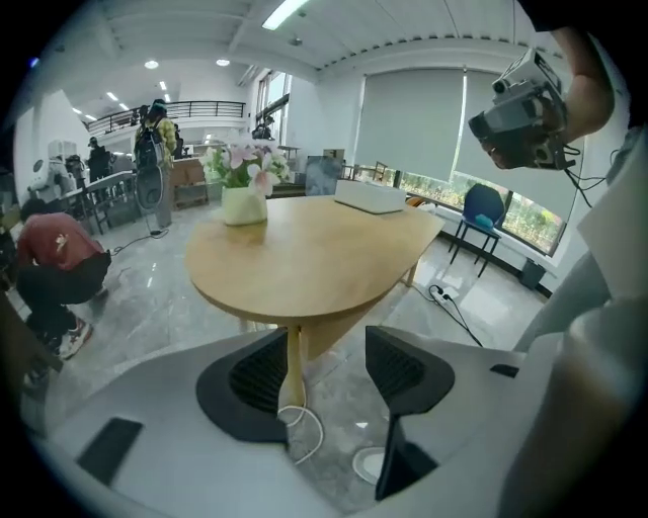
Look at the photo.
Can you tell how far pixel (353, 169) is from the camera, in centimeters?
250.5

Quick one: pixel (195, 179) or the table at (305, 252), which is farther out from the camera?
pixel (195, 179)

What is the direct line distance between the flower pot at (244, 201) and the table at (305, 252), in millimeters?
175

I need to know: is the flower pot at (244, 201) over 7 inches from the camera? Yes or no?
yes

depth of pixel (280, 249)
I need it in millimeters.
242

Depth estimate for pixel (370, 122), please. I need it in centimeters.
221.1

